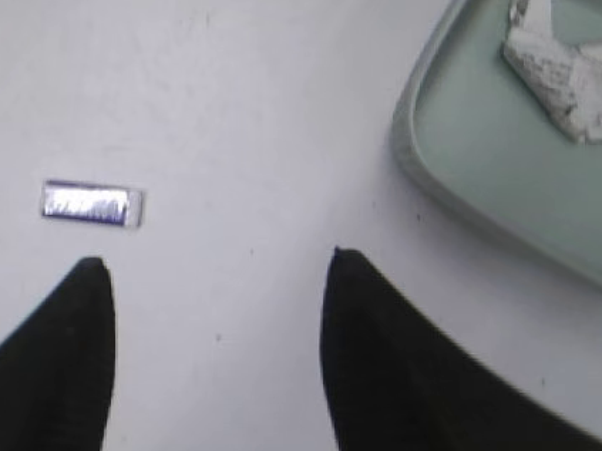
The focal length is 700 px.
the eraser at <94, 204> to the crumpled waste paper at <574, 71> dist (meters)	0.244
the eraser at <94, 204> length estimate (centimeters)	5.3
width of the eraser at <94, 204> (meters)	0.019
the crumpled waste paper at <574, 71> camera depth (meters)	0.335
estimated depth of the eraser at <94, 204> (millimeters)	363
